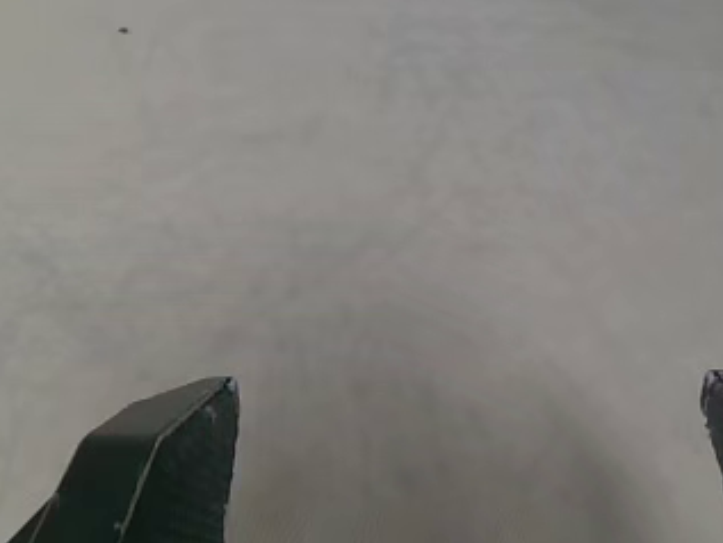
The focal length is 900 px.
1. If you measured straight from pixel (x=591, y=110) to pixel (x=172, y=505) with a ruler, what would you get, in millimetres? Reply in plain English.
The estimated distance from pixel (x=172, y=505) to pixel (x=591, y=110) is 157 millimeters.
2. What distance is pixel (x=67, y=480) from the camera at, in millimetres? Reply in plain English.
From the viewpoint of this photo, pixel (x=67, y=480) is 72 millimeters away.
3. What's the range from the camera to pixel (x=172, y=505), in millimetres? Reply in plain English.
From the viewpoint of this photo, pixel (x=172, y=505) is 77 millimeters away.
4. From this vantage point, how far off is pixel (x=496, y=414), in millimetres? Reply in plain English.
The scene depth at pixel (x=496, y=414) is 153 millimeters.
